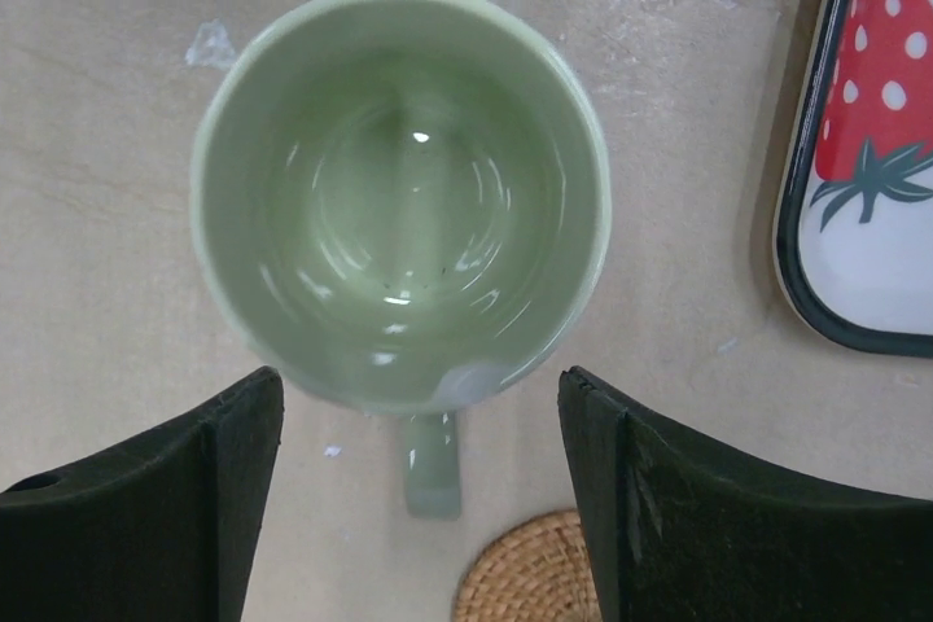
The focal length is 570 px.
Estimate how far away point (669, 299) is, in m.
0.208
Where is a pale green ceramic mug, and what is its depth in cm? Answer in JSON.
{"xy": [402, 174], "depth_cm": 19.9}
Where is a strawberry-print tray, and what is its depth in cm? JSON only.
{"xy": [871, 200], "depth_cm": 19.7}
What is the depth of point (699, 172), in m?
0.199
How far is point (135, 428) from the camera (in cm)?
21.9
